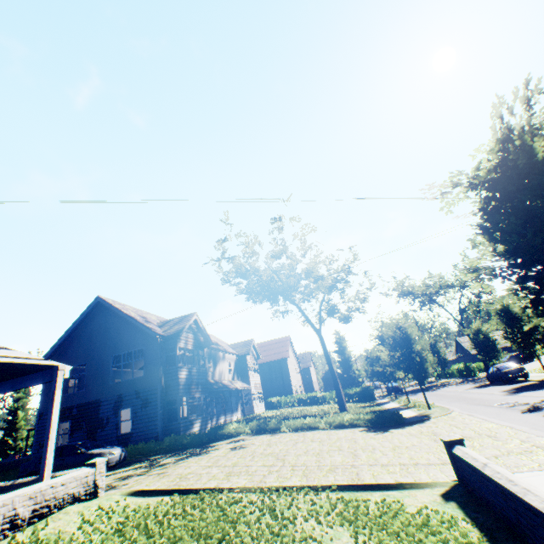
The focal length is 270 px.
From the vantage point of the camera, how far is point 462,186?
6.38 meters

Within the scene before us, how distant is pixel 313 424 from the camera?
16672 millimetres

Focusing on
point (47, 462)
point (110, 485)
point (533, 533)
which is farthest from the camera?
point (110, 485)

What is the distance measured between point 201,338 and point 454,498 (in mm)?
20298

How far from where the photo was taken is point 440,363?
4641 cm

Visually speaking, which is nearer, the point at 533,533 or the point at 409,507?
the point at 533,533

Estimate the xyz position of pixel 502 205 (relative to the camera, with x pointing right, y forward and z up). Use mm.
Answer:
(4481, 5281, 1296)

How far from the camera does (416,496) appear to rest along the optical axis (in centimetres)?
632

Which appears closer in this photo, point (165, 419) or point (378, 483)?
point (378, 483)

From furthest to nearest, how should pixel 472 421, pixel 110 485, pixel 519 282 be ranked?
1. pixel 472 421
2. pixel 110 485
3. pixel 519 282

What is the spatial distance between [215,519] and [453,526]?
4.78m

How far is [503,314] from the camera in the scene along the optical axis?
2448cm

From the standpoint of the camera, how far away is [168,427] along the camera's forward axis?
17828mm

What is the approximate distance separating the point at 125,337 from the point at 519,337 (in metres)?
32.4

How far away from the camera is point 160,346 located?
1964 centimetres

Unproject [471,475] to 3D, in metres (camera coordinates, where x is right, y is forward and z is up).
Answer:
(4.27, 5.82, -4.36)

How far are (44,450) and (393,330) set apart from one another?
19729 millimetres

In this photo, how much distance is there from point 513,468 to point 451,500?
7.28 feet

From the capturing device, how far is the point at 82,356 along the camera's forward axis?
20984 mm

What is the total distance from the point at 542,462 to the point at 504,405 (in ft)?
35.4

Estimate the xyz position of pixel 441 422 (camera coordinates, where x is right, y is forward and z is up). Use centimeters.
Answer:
(850, 1363, -756)

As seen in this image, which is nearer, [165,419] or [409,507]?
[409,507]

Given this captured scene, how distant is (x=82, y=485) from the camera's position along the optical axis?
834cm
